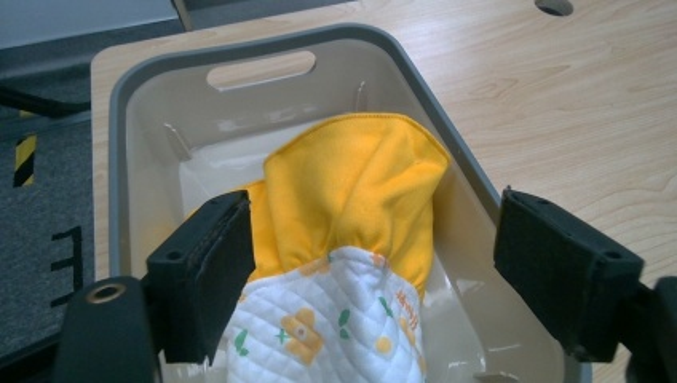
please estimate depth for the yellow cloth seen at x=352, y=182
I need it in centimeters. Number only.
17.5
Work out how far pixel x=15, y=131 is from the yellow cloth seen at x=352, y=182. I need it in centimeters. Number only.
133.6
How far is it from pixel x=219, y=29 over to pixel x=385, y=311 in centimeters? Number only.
37.1
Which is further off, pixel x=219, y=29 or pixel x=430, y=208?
pixel x=219, y=29
